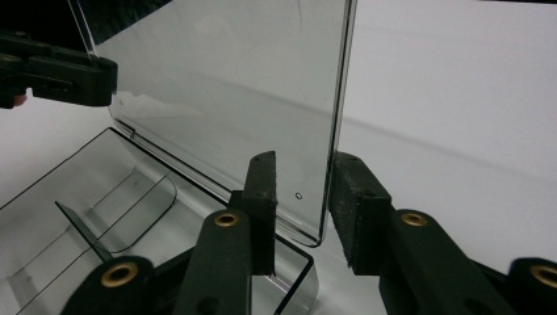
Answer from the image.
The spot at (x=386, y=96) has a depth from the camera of 23 cm.
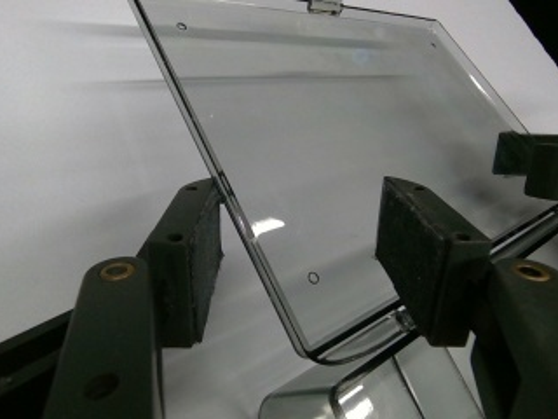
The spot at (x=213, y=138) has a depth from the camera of 15 cm.
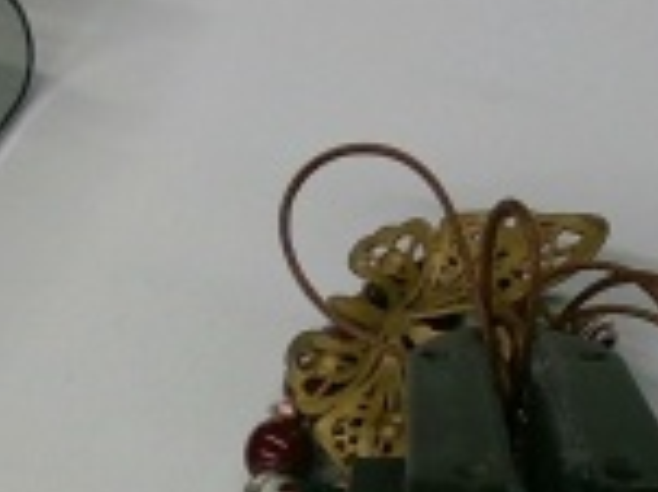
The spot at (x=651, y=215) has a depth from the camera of 14 cm.
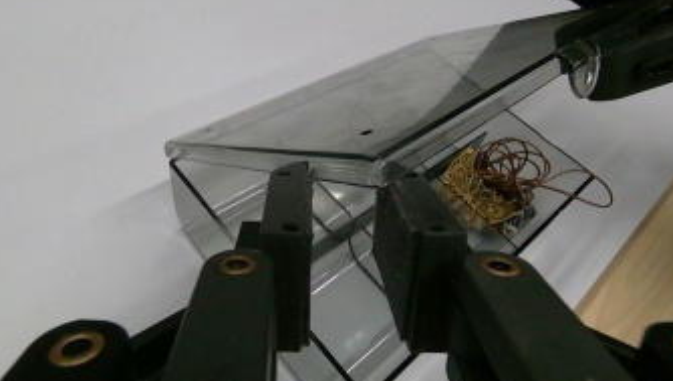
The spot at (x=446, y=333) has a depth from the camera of 8 cm.
